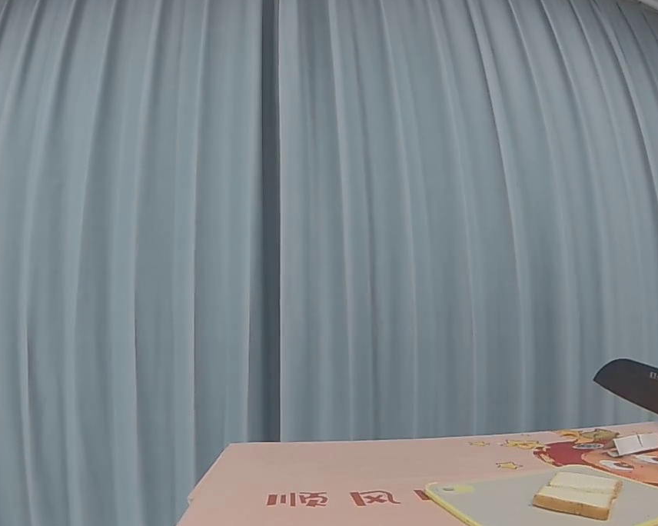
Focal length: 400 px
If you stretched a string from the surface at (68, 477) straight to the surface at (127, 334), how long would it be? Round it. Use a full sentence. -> The surface at (68, 477) and the surface at (127, 334) are 52 cm apart.
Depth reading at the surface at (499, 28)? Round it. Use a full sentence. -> The surface at (499, 28) has a depth from the camera of 169 cm.
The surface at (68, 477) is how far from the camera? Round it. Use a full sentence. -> In this image, the depth of the surface at (68, 477) is roughly 100 cm.
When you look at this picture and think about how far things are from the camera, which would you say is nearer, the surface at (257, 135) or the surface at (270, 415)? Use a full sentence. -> Looking at the surface at (257, 135) and the surface at (270, 415), the camera sits closer to the surface at (270, 415).
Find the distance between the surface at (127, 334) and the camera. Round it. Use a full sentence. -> In this image, the depth of the surface at (127, 334) is roughly 114 cm.
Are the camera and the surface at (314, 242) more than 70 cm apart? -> yes
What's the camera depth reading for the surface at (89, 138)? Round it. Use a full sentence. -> The surface at (89, 138) appears at a camera distance of 126 cm.
